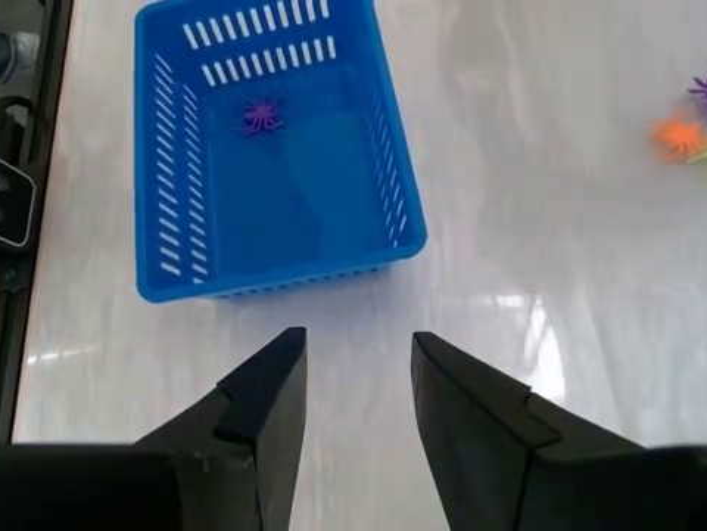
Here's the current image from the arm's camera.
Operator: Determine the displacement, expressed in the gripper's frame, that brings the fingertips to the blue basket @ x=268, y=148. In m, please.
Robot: Left: 0.040 metres, up: 0.025 metres, forward: 0.172 metres.
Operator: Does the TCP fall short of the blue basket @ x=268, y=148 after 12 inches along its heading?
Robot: No.
